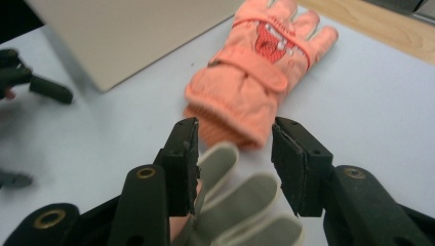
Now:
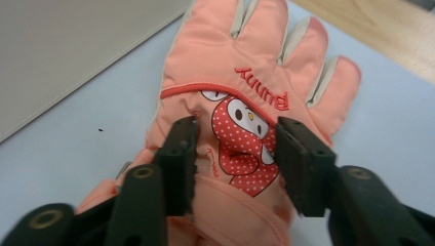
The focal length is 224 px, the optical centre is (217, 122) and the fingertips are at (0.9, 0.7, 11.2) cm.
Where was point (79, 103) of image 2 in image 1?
[178, 55]
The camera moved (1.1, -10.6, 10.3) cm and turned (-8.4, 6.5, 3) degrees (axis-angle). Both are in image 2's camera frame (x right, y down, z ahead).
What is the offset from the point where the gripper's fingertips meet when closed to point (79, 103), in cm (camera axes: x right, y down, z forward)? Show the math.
Match in image 1: (178, 55)
Lens distortion: small
Without the rotation = (178, 55) rotated by (8.4, -6.5, -3) degrees = (143, 18)
Shift in y = 18 - 103 = -85 px
Pixels from centre = 18 - 122 = -104 px
Depth = (focal length * move down - pixels from centre * move ahead) / shift = (224 * (-10.6) - (-104) * 10.3) / (-85) = (-2374.4 - (-1071.2)) / (-85) = -1303.2 / (-85) = 15.3 cm
Right of the camera = (x - centre x) * depth / focal length = (79 - 217) * 15.3 / 224 = -9.4 cm
Down from the camera = (y - centre y) * depth / focal length = (103 - 122) * 15.3 / 224 = -1.3 cm
Offset = (right, down, depth) - fingertips = (-9.4, -1.3, 15.3) - (0.9, 0.7, 11.2) = (-10.3, -2.0, 4.1) cm
Between the fingers? no
